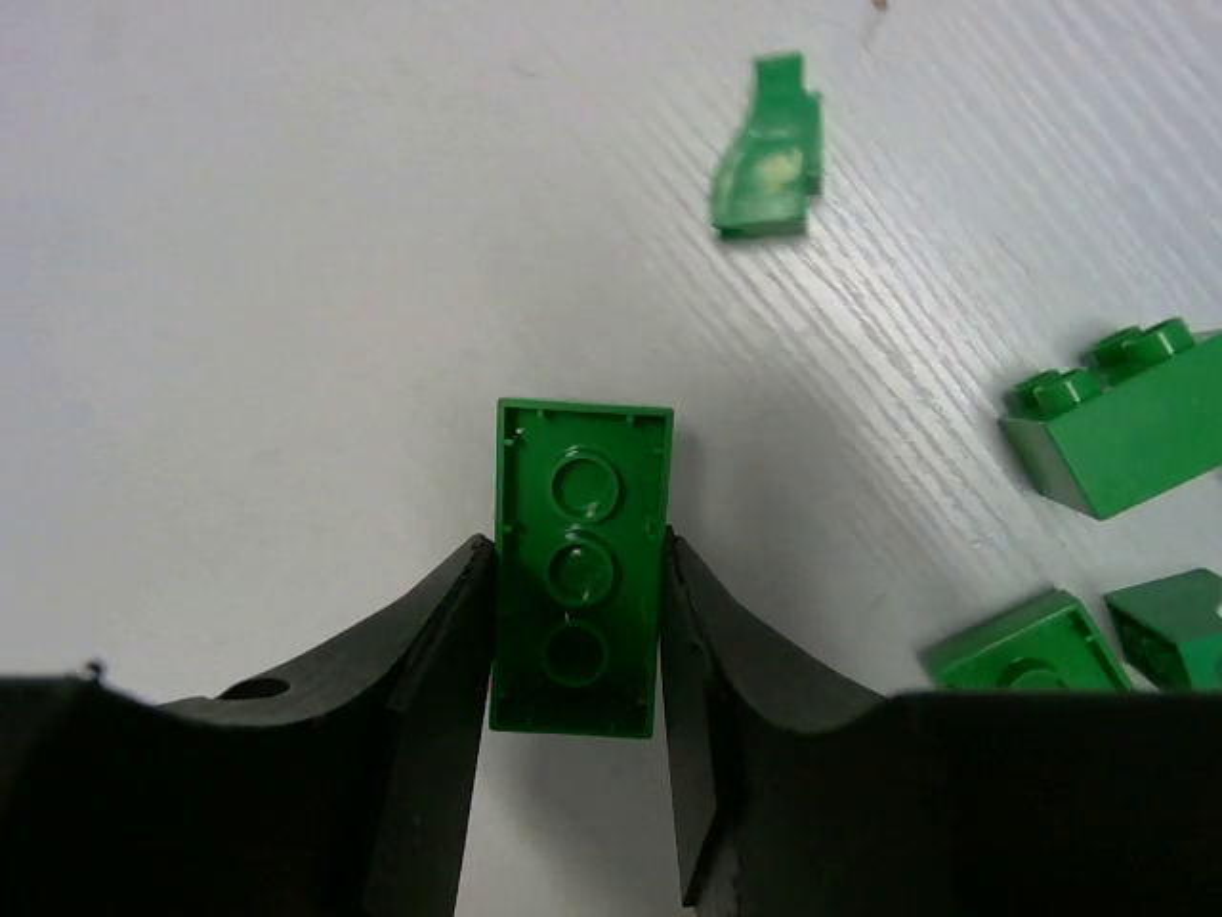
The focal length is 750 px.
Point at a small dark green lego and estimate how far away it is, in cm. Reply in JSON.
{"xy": [583, 469], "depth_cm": 13.5}
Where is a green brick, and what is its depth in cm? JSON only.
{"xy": [1110, 434], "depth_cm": 12.3}
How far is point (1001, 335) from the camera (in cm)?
15.3
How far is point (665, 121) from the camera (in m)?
0.164
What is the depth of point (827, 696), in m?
0.074
